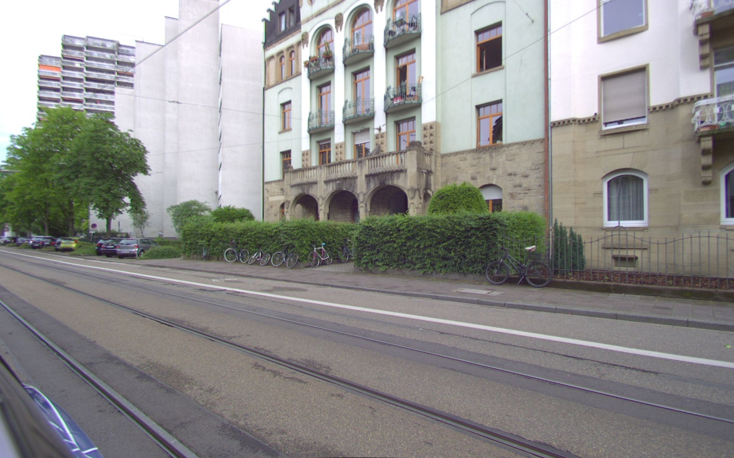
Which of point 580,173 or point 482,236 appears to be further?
point 580,173

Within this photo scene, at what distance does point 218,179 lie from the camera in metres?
38.2

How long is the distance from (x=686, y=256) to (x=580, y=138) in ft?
17.6

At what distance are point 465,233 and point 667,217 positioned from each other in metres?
7.62

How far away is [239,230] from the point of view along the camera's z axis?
1966cm

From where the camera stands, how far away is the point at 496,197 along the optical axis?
17.2m

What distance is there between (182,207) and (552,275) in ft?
108

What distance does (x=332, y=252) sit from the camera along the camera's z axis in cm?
1783

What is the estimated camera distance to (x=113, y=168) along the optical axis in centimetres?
3356

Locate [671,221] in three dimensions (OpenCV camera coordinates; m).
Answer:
(10.66, -0.19, 13.11)

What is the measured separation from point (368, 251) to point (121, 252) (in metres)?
21.1

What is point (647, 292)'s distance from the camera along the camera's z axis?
8531 millimetres

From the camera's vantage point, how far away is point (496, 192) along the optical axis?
56.4ft

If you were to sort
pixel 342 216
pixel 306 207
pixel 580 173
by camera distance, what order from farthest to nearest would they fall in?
pixel 306 207 → pixel 342 216 → pixel 580 173

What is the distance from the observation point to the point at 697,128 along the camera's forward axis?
1237 centimetres

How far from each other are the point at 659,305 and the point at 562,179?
345 inches

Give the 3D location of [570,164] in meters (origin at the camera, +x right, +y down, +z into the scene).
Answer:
(8.19, -2.41, 14.89)

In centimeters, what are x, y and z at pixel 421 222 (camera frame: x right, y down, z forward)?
(196, -17, 1252)

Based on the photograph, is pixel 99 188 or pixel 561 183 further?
pixel 99 188

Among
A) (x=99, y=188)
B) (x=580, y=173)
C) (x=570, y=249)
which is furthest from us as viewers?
(x=99, y=188)

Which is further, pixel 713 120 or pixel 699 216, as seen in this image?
pixel 699 216

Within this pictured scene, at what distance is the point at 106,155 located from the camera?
31.9 metres

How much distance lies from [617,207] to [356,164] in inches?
458
